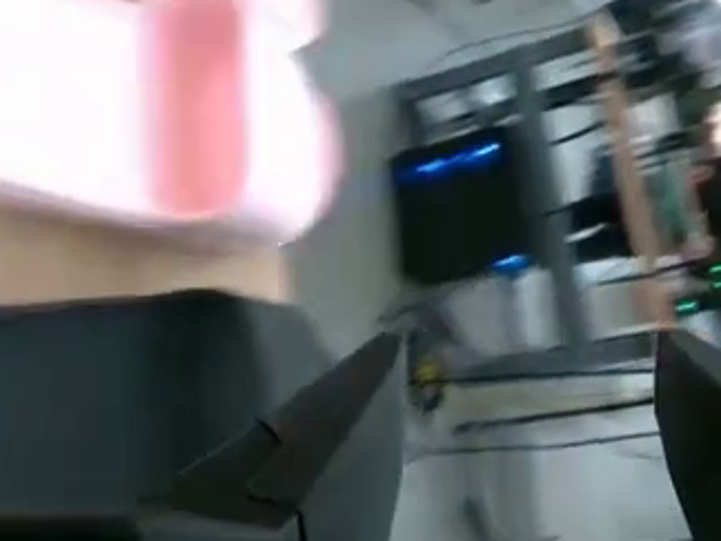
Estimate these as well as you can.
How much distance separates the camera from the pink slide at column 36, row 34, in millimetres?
about 240mm
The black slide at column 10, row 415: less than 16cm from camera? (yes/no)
no
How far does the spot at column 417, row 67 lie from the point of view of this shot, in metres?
about 2.996m
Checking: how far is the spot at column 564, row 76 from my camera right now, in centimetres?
about 269.5cm
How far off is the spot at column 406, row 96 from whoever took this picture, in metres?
about 2.849m
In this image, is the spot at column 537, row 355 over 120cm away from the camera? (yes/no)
yes
